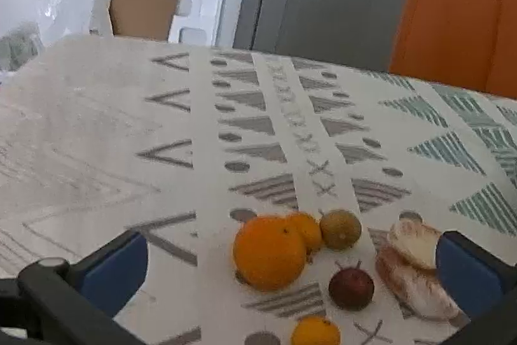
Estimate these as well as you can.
**Suppose a gust pushed the small dark red fruit at 350,289 rightward in the camera's view. Would that bring it nearer to the small orange at 268,251 side to side?**
No.

**Between the small dark red fruit at 350,289 and the image centre, which has the smaller pixel x-coordinate, the centre or the object?**
The centre.

